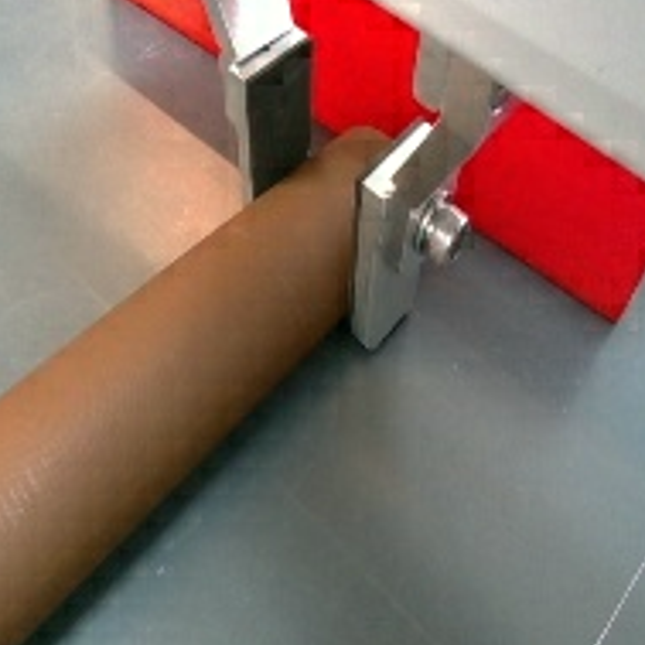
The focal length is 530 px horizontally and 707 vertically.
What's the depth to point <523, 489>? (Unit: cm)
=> The camera is 12.3 cm from point <523, 489>.
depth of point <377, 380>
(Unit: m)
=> Somewhere near 0.136 m.
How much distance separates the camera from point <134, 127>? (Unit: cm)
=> Depth: 18.5 cm.
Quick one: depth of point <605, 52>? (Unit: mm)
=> Depth: 61 mm.
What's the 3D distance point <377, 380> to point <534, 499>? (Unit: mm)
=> About 42 mm apart.
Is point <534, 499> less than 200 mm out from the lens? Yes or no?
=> Yes
